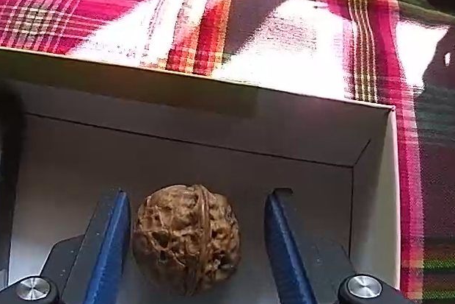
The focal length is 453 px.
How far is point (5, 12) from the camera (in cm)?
18.4
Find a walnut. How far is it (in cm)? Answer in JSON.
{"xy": [187, 239], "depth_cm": 10.5}
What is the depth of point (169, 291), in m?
0.118
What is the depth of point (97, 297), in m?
0.080
